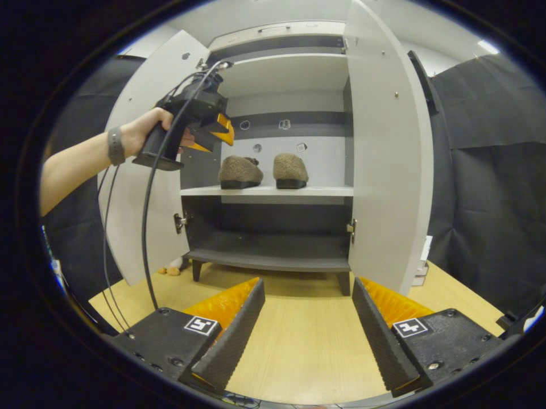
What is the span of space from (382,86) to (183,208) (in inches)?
21.43

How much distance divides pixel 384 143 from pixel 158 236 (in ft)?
1.62

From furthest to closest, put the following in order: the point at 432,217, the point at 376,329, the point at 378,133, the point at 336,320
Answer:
the point at 432,217, the point at 336,320, the point at 378,133, the point at 376,329

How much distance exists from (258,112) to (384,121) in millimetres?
618

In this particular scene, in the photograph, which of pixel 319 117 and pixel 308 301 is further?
pixel 319 117

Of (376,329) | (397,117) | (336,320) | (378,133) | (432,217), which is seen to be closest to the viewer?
(376,329)

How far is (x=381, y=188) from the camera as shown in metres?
0.20

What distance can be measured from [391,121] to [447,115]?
1143 millimetres

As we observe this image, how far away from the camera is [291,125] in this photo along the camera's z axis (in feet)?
2.11

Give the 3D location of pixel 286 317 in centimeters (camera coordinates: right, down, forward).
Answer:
(1.7, 29.4, 34.2)

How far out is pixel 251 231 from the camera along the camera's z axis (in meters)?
0.66

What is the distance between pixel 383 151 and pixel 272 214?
1.681 ft

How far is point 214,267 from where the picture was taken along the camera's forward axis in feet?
1.99

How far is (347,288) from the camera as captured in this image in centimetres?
42.1

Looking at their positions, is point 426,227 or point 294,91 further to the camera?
point 294,91

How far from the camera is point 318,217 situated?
0.62 meters

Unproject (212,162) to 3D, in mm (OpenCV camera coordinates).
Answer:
(-241, -183, 672)

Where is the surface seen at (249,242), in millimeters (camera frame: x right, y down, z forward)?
(-76, 133, 551)

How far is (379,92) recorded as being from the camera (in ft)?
0.57

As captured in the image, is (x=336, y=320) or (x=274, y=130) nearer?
(x=336, y=320)

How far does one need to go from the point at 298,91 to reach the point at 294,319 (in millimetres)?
870

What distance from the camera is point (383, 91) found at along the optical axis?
0.16 metres

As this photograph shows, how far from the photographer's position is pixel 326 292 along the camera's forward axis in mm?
422
